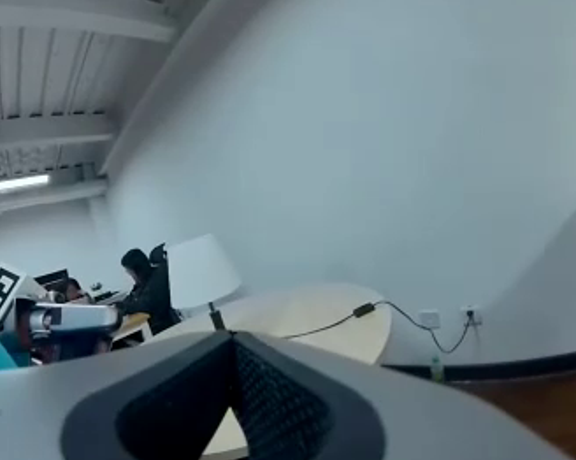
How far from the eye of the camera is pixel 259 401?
0.291ft

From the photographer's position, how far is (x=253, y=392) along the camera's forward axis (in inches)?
3.60

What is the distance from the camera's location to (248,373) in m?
0.094

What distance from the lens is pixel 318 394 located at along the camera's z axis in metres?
0.064

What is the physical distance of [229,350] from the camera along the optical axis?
9.9 cm
